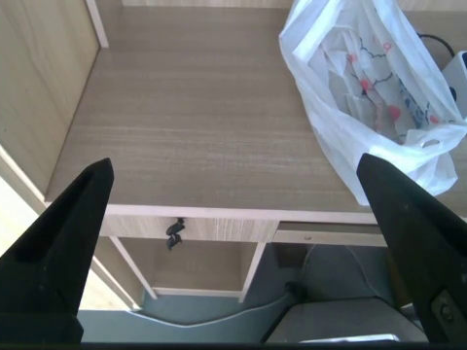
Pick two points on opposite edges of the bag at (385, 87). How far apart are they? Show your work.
Physical span ≈ 18.1 cm
Edges: (313, 125), (434, 63)
Span in the image = √((434 - 313)² + (125 - 63)²) = 136 px
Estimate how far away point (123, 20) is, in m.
0.645
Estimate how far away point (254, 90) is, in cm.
53.4
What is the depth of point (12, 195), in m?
0.378
